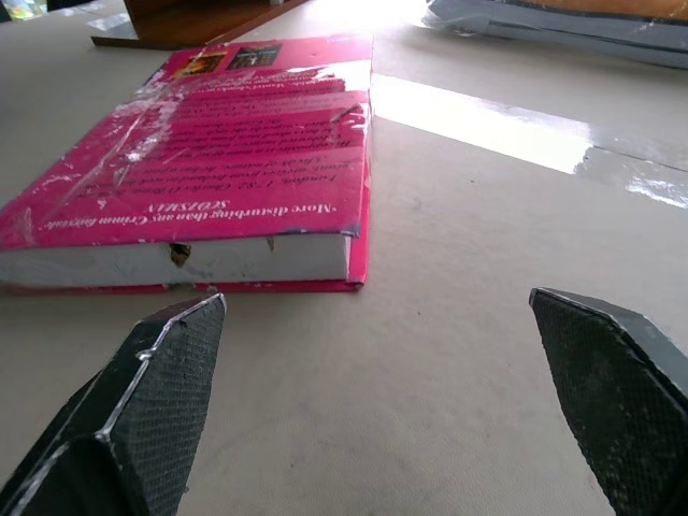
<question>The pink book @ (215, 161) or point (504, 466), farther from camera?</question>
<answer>The pink book @ (215, 161).</answer>
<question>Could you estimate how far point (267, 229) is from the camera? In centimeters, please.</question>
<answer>14.6 cm.</answer>
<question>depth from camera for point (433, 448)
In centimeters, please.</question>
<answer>11.6 cm.</answer>
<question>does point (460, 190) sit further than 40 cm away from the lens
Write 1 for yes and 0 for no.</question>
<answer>0</answer>
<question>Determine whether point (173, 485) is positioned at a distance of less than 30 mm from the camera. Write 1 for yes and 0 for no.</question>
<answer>0</answer>
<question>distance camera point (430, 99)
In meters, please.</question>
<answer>0.290 m.</answer>
